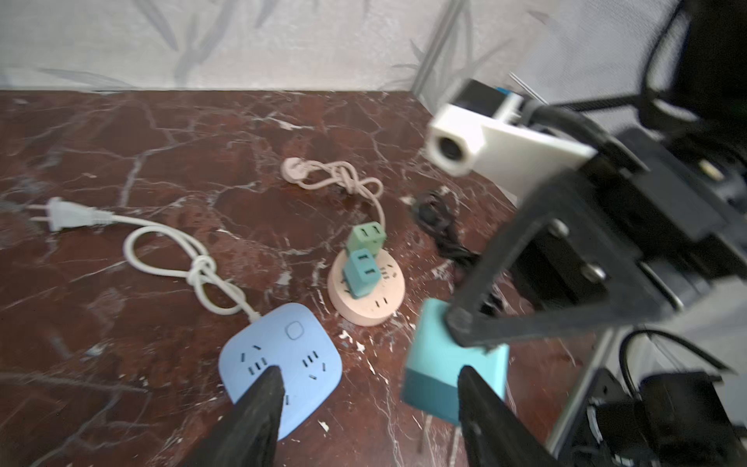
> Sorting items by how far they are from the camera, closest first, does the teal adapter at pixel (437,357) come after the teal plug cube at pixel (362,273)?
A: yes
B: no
B
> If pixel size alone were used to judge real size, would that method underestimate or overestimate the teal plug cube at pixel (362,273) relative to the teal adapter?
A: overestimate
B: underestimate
B
